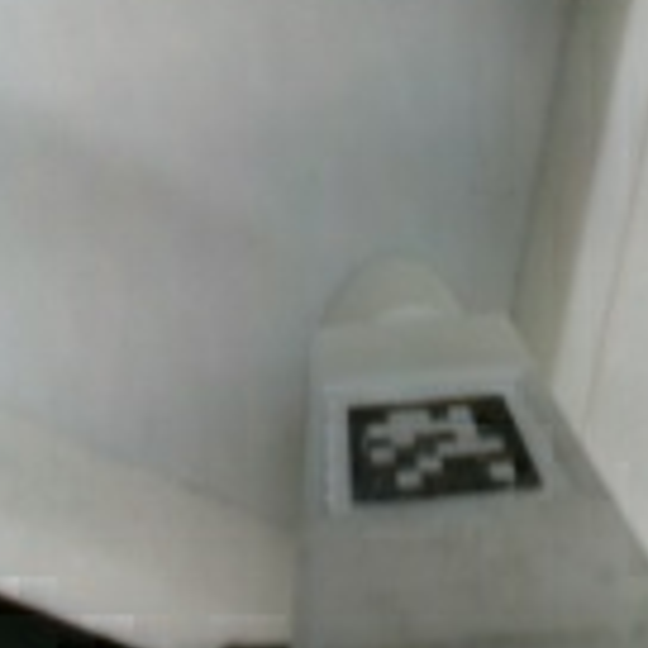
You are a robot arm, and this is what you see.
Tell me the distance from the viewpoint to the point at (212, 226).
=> 14.1 centimetres
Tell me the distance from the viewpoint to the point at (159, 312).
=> 14.3 centimetres
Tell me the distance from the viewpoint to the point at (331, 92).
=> 13.8 centimetres
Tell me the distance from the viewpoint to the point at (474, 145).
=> 14.0 centimetres
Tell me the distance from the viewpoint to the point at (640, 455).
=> 12.0 centimetres
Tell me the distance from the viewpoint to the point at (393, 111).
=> 13.9 centimetres
